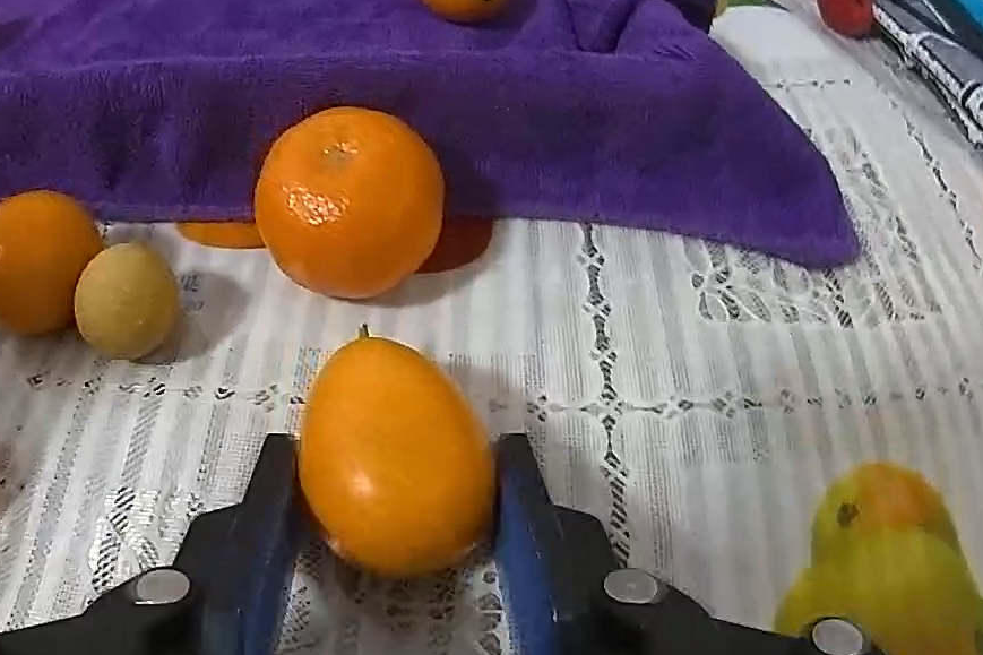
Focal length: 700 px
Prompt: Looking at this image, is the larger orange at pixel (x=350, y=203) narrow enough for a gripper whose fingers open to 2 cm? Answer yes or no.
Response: no

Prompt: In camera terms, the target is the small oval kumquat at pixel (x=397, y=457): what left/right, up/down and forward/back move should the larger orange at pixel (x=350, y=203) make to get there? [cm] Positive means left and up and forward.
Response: (-0.9, -4.1, -3.4)

